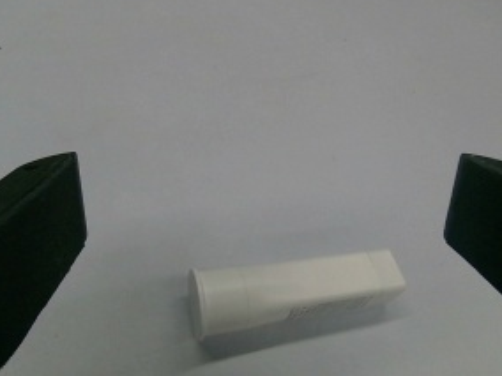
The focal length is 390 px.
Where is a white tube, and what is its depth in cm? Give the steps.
Position in the image: (241, 297)
Edge pixels: (293, 261), (299, 316)
Size in the image = √((299 − 293)² + (316 − 261)²) = 55 px
Physical size ≈ 2.1 cm
Distance from the camera = focal length × physical size / size in the image = 390 × 2.1 / 55 = 14.9 cm
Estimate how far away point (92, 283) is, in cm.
16.3
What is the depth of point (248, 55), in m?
0.288
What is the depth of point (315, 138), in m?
0.242
